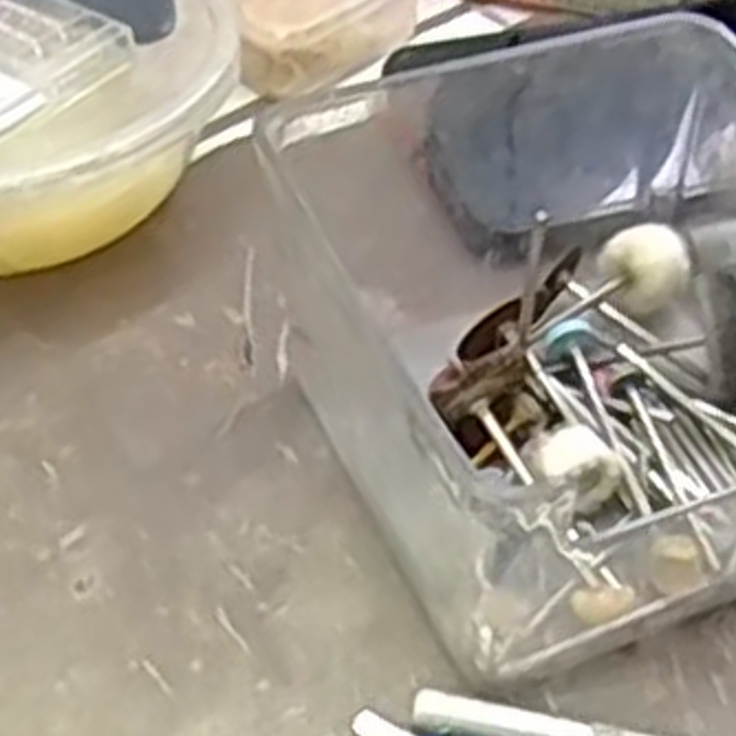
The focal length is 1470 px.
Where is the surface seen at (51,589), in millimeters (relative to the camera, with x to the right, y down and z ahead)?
(-55, 38, 261)

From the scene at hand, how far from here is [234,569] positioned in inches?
10.38

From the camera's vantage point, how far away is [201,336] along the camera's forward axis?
0.994 feet

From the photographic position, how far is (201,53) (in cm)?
30.5

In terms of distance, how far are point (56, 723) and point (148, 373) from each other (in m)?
0.078

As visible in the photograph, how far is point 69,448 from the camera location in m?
0.283

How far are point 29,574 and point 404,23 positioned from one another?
0.186 meters

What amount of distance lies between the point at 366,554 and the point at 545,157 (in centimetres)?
8.5

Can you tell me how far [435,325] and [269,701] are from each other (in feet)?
0.297

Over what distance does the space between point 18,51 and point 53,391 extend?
2.68 inches

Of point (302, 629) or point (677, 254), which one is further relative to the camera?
point (677, 254)

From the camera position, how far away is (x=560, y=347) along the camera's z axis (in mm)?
283

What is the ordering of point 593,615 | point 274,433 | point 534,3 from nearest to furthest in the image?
point 593,615 < point 274,433 < point 534,3

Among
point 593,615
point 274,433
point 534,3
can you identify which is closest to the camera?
point 593,615

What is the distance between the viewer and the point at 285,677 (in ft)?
0.818

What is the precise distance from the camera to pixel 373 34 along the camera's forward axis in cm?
37.7

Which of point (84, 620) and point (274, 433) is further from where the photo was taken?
point (274, 433)

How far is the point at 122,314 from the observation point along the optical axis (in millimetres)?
308

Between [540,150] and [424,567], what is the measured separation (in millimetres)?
85

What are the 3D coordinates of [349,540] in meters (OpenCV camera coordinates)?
(-0.003, 0.031, 0.267)

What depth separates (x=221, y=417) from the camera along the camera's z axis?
0.288 m

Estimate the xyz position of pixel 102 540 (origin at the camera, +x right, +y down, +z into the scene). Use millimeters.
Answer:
(-47, 31, 268)
